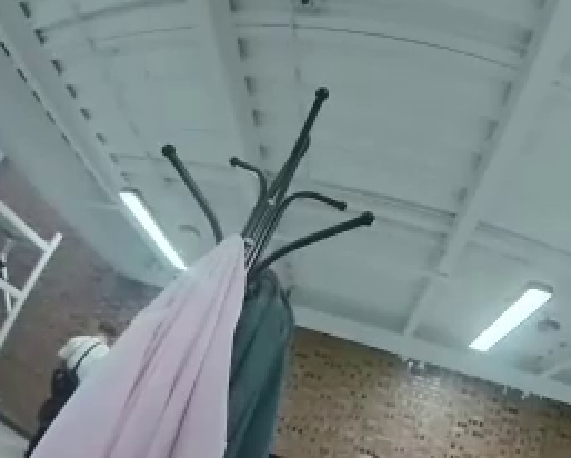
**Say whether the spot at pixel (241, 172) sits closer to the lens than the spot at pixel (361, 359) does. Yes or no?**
yes

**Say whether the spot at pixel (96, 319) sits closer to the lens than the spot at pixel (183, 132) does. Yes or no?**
no

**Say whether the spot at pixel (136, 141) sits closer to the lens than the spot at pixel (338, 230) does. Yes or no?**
no

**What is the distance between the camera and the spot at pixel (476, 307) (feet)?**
9.1 feet

